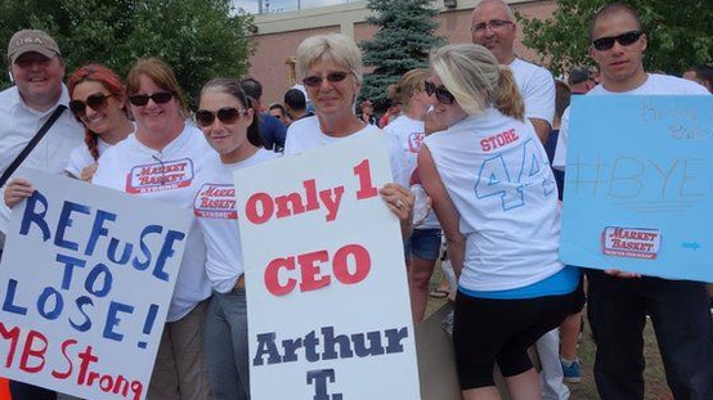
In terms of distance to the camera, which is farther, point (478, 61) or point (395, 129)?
point (395, 129)

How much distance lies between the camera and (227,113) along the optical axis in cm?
279

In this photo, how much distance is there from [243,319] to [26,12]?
17541mm

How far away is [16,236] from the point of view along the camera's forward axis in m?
2.90

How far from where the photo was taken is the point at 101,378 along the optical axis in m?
2.93

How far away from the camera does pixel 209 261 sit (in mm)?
2894

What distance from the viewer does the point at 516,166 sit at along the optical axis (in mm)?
2693

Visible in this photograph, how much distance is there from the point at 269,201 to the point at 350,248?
1.21ft

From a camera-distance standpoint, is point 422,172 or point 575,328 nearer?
point 422,172

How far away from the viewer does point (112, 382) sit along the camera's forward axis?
2.92m

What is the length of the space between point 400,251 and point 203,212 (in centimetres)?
87

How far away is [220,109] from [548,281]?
4.86 ft

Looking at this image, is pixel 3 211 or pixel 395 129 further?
pixel 395 129

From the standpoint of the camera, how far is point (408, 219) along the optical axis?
2.61 meters

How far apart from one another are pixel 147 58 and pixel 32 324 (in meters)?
1.24

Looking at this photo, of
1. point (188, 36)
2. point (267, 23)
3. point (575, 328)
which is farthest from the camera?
point (267, 23)

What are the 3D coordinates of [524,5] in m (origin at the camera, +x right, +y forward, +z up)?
(6.55, 26.74, 7.57)

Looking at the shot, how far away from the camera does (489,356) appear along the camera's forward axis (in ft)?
9.38

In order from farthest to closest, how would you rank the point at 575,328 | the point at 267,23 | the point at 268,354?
the point at 267,23 > the point at 575,328 > the point at 268,354

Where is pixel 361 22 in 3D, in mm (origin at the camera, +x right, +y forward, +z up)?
(218, 32897, 8478)

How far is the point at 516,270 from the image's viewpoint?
2660 millimetres

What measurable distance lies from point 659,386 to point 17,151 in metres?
3.80

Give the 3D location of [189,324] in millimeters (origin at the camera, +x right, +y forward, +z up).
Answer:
(-736, 3037, -551)
